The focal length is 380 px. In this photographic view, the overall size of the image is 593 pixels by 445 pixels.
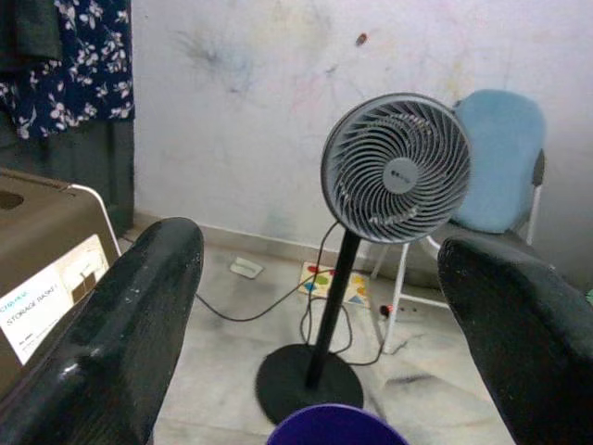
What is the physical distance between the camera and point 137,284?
0.065 m

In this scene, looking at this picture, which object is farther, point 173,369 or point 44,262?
point 44,262

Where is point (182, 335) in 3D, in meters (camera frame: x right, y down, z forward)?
(-0.027, 0.026, 0.087)

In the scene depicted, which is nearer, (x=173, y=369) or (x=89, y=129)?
(x=173, y=369)

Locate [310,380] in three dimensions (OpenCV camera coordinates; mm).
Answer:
(33, 403, 953)

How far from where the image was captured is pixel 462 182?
25.92 inches

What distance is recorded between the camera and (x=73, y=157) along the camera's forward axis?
1.011m

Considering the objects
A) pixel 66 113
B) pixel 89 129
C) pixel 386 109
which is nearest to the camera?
pixel 386 109

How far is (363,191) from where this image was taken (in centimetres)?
65.1

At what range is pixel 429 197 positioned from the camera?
66.0cm

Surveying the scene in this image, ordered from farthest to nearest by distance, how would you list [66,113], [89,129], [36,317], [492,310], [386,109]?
[89,129], [66,113], [386,109], [36,317], [492,310]

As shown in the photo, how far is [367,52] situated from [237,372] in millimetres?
1020

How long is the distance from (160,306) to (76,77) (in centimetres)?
102.5

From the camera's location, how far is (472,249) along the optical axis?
0.088m

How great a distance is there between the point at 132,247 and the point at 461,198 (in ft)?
2.217

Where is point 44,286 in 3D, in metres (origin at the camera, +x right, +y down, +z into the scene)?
(-0.172, 0.044, 0.254)

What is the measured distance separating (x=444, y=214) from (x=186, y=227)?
650 millimetres

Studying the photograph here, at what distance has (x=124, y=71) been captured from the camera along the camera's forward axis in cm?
100.0

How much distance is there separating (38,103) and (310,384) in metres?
0.892

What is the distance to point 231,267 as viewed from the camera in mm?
1357

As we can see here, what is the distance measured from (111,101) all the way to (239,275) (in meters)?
0.672

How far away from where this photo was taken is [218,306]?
3.870ft

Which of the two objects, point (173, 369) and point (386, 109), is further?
point (386, 109)
